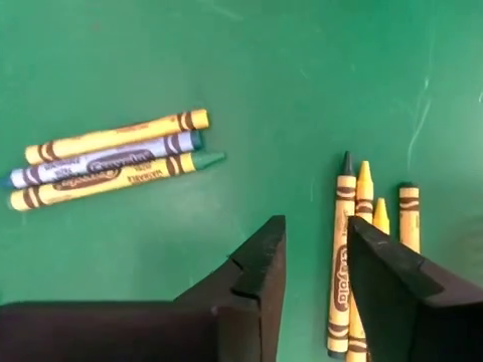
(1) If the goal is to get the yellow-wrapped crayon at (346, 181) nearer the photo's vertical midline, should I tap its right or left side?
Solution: right
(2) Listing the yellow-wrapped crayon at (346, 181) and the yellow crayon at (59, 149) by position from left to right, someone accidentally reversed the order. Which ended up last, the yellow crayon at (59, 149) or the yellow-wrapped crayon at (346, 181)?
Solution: the yellow crayon
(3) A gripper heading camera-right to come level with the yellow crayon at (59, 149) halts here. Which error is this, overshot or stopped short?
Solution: overshot
